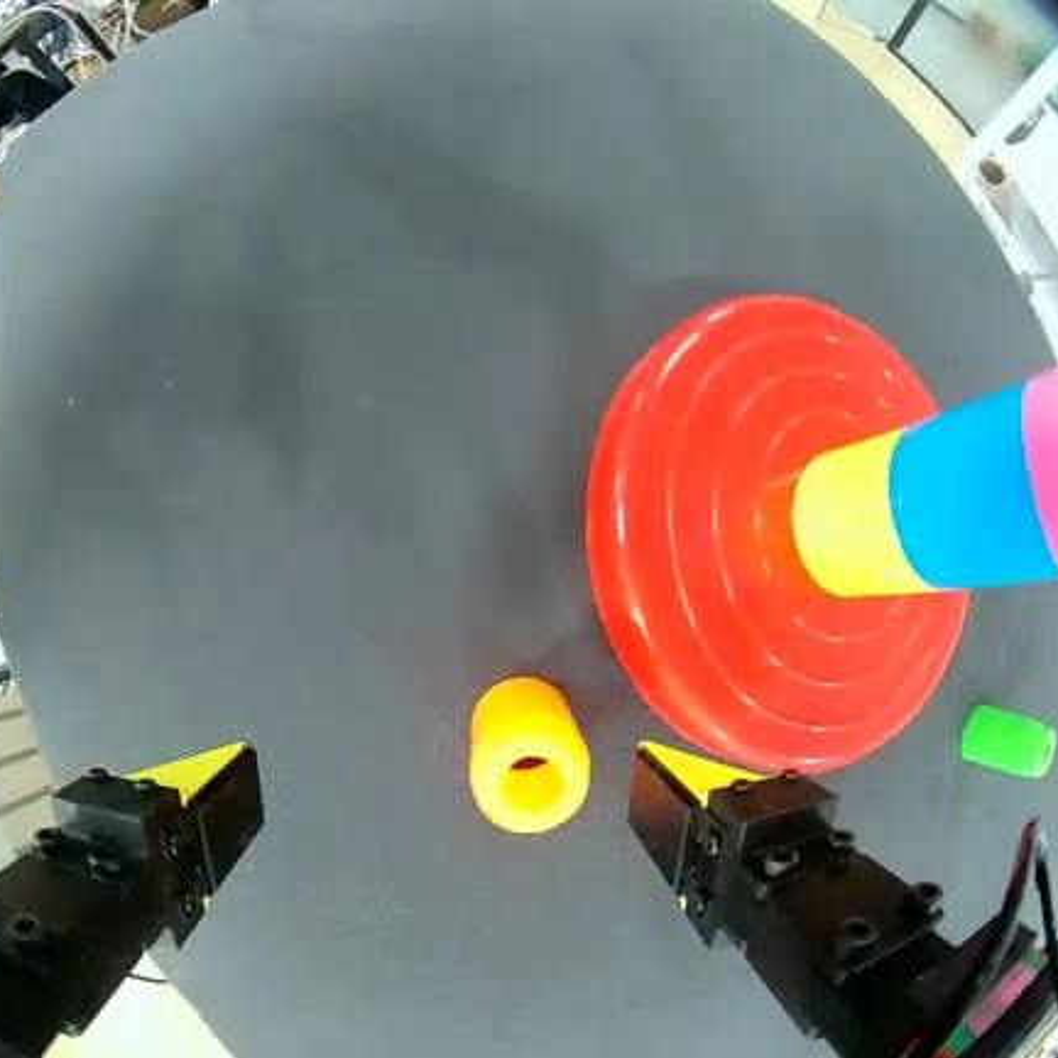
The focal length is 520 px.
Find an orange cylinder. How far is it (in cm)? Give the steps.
Location: (527, 753)
Edge pixels: (471, 755), (589, 755)
Apparent size = 589 - 471 = 118 px
True size: about 2.7 cm
Distance from the camera = focal length * true size / apparent size = 520 * 2.7 / 118 = 11.9 cm
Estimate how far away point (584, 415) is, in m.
0.16
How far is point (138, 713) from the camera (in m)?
0.17
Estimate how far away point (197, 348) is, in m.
0.17
